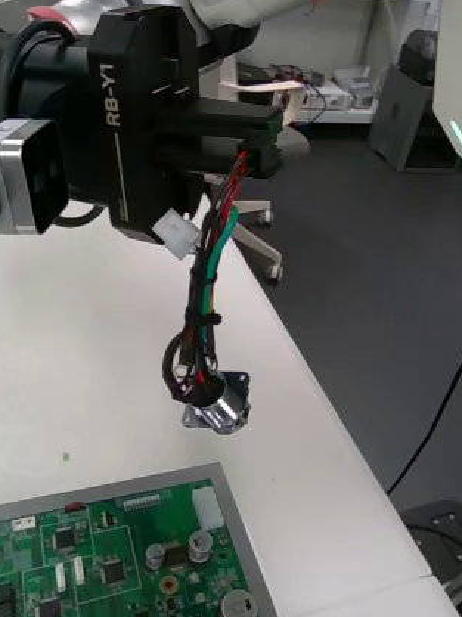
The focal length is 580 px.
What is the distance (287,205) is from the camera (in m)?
2.86

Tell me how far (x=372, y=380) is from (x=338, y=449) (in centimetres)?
139.5

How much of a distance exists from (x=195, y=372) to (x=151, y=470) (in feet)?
0.98

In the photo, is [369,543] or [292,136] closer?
[369,543]

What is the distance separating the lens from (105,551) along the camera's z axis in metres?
0.33

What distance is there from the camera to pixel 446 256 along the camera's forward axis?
2.66 meters

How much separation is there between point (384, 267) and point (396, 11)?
1.78 m

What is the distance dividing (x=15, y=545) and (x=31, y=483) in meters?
0.23

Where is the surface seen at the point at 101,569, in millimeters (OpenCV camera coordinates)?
(-69, 140, 316)

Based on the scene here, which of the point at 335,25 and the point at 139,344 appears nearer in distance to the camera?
the point at 139,344

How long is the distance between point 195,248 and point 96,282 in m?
0.53

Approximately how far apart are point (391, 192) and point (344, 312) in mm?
1193

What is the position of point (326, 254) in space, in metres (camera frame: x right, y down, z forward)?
(0.422, -0.238, 2.537)

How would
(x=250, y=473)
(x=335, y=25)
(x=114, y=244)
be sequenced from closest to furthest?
(x=250, y=473) < (x=114, y=244) < (x=335, y=25)

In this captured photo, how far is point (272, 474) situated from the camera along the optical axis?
0.57 m

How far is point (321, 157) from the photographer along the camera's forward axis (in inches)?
133.22

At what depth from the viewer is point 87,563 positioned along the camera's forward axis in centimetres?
31.8

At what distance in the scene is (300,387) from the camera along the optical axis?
2.217ft

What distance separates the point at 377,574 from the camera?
50.5cm

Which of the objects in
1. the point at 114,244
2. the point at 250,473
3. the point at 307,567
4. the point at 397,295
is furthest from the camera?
the point at 397,295

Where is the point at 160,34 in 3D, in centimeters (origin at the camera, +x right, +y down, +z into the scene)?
(-3.4, -13.0, 27.0)

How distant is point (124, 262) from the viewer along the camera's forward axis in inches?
32.00

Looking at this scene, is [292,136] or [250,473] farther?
[292,136]
